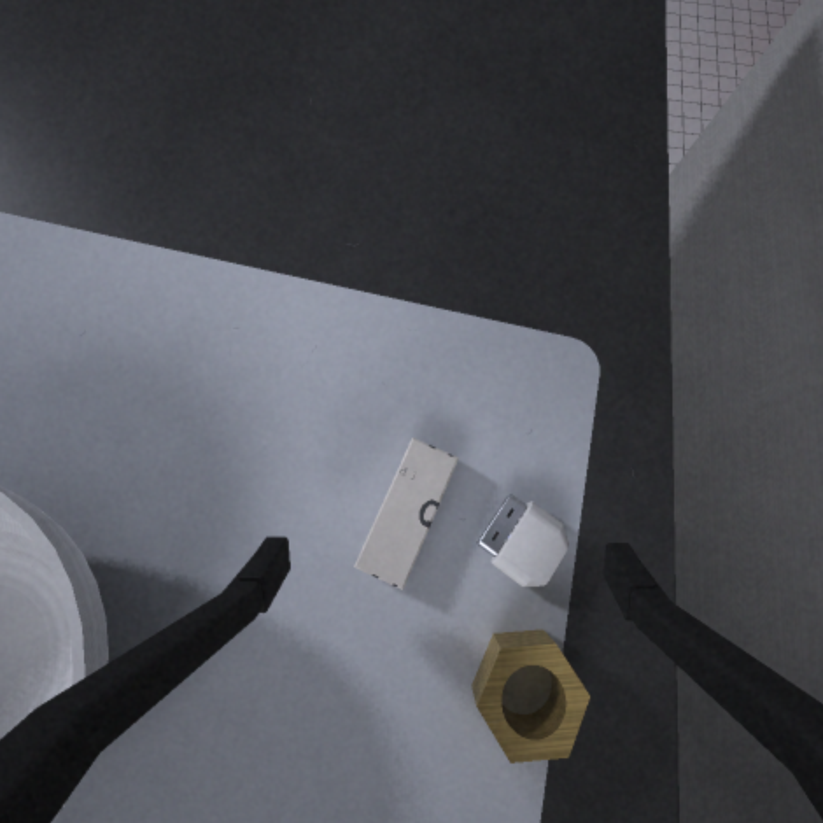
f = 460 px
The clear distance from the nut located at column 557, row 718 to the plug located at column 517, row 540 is 1.6 cm.
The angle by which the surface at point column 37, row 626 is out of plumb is 89 degrees.
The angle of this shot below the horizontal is 80 degrees.
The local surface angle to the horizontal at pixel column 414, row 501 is 0 degrees.
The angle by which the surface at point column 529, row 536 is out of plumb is 90 degrees.
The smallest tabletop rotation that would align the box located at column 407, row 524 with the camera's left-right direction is 66 degrees.
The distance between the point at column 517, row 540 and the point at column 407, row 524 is 4.0 cm.
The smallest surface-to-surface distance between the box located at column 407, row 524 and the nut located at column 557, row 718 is 3.6 cm.
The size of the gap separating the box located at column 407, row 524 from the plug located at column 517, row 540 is 1.8 cm.
